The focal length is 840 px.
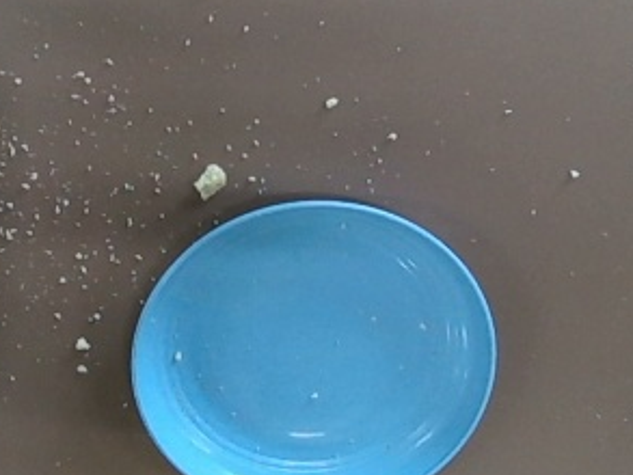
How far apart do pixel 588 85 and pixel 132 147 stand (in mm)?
237

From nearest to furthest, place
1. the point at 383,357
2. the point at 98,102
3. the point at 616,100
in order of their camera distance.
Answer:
the point at 98,102 → the point at 616,100 → the point at 383,357

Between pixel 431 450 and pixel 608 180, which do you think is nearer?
pixel 608 180

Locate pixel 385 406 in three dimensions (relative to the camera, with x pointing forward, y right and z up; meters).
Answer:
(0.499, 0.038, -0.098)

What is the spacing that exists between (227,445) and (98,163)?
0.18m

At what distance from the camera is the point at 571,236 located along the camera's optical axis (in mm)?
477

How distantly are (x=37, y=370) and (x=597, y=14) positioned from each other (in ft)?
1.17

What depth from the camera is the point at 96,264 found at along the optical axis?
0.45m

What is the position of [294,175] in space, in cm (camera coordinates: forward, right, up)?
(44.4, -1.2, 3.3)

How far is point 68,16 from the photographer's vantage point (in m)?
0.40

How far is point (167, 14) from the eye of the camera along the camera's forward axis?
1.323 ft

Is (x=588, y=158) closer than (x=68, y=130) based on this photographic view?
No

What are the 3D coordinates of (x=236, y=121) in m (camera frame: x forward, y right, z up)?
(0.429, -0.042, 0.060)

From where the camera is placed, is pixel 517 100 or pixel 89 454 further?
pixel 89 454

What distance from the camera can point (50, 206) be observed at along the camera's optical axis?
0.43m

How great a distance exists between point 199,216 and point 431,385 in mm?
165

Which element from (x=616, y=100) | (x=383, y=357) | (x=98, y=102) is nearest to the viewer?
(x=98, y=102)

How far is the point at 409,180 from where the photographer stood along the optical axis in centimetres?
45.3

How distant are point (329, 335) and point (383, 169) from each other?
10.0 centimetres

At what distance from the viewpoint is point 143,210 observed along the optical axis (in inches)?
17.40

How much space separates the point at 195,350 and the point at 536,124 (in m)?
0.22

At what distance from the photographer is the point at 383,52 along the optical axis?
0.42 m

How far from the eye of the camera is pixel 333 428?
19.77 inches
